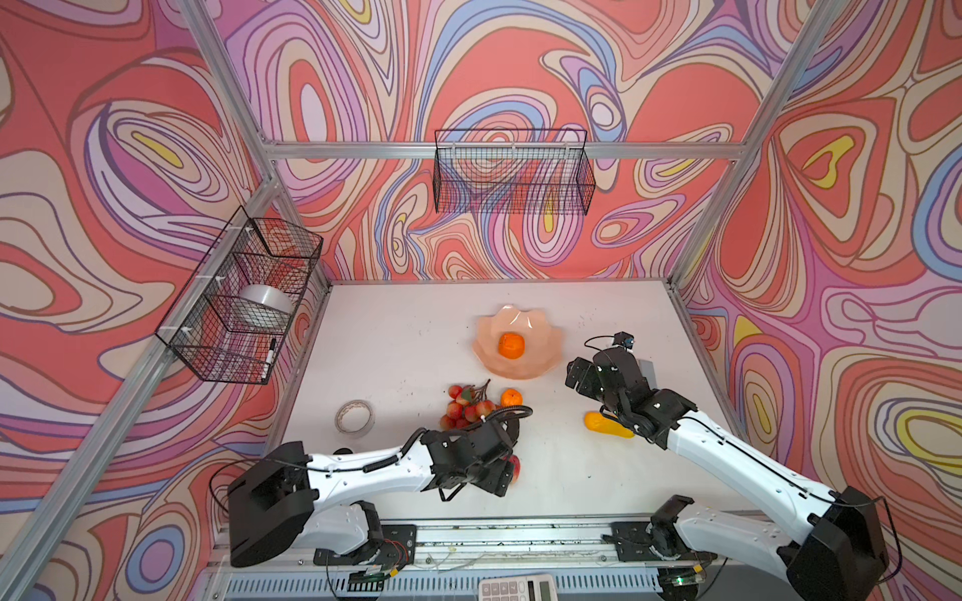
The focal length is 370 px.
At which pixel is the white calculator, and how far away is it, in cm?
(513, 583), 68.7 cm
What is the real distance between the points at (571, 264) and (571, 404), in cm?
49.8
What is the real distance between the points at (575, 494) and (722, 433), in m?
0.405
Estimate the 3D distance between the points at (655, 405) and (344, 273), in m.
1.051
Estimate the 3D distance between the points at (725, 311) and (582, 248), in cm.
43.8
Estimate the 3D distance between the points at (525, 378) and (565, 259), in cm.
48.0
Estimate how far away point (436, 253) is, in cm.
120.2
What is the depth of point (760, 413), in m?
0.899
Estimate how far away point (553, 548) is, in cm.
74.5
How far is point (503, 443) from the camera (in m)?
0.626
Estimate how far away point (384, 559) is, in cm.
72.6
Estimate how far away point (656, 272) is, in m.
1.283
